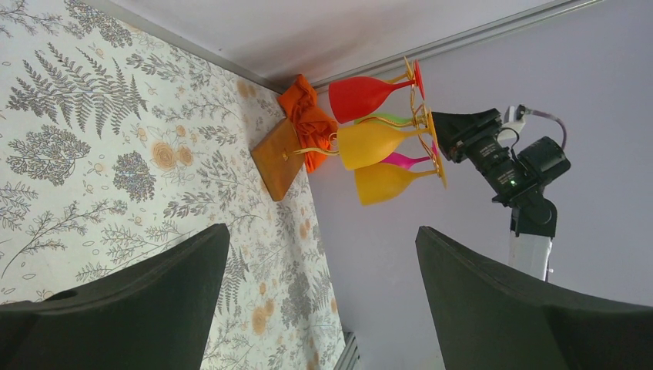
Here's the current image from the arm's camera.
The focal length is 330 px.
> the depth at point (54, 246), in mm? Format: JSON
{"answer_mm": 300}
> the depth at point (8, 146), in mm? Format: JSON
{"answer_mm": 284}
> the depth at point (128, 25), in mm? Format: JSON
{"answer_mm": 439}
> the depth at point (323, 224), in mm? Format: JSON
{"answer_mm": 1000}
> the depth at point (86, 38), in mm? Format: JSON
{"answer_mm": 375}
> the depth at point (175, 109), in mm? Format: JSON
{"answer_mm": 487}
